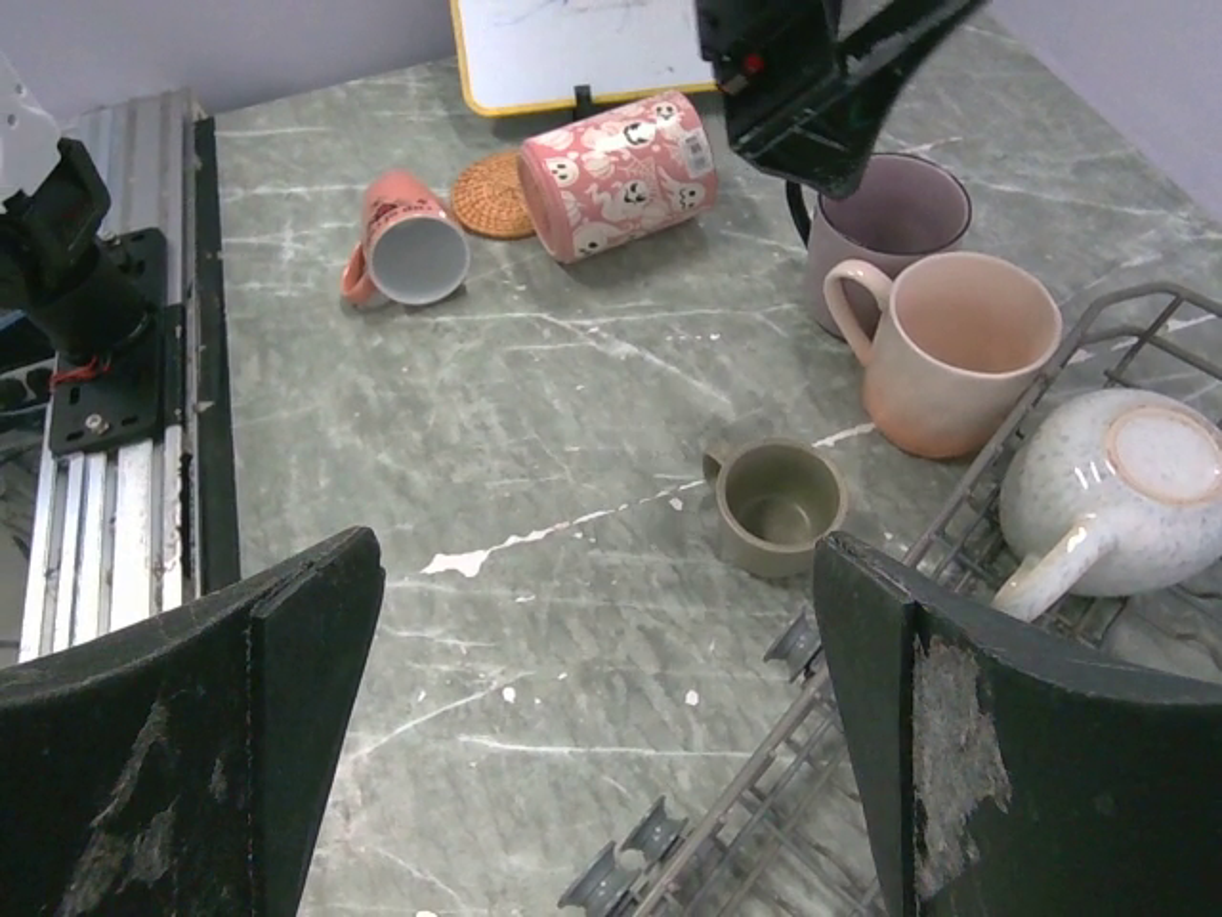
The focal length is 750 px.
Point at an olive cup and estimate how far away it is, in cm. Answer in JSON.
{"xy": [779, 503], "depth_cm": 42.6}
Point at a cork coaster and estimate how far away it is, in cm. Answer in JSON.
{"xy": [493, 191], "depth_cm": 58.6}
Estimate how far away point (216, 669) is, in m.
0.091
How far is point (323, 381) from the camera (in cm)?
50.7
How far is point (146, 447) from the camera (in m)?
0.485
